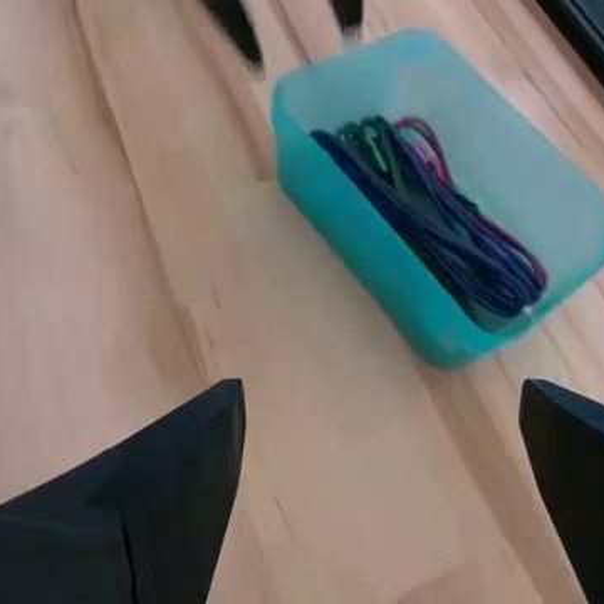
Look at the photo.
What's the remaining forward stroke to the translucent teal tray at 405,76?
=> 284 millimeters
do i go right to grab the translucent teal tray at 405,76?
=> Yep
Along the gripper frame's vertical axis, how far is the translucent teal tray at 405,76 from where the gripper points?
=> Up 71 millimeters
